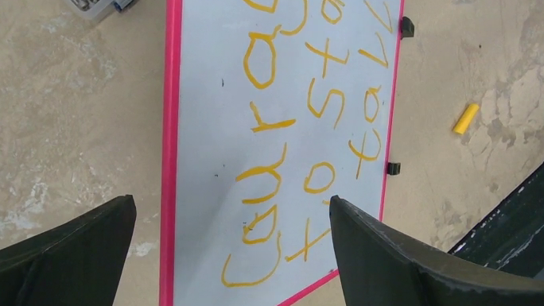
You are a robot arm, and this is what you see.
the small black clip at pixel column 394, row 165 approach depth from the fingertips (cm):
15
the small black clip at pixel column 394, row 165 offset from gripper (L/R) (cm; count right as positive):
+16
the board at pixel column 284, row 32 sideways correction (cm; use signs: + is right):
+3
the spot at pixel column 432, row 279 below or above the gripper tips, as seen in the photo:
below
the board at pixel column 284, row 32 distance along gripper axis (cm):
12
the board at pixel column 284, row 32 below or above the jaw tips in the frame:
above
